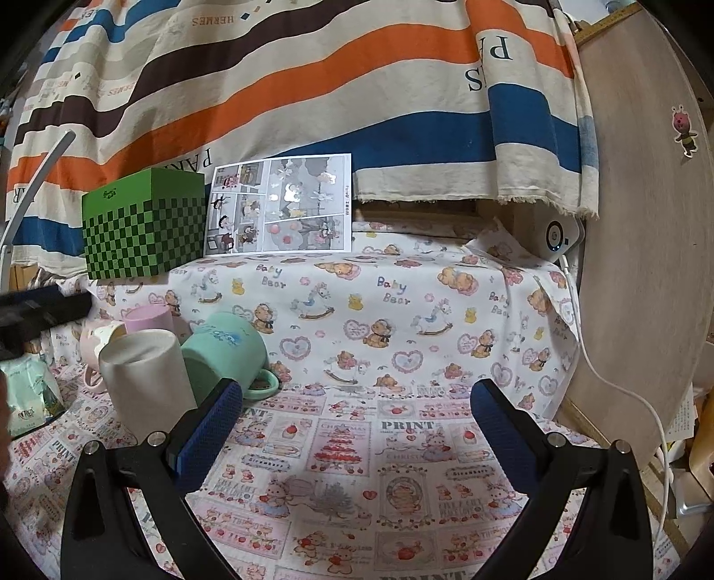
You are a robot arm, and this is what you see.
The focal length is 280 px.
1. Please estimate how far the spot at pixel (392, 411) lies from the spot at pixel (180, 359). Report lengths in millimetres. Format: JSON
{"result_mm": 212}
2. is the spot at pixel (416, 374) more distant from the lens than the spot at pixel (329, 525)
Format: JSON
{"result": true}
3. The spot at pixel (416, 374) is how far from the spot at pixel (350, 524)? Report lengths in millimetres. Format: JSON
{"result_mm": 202}
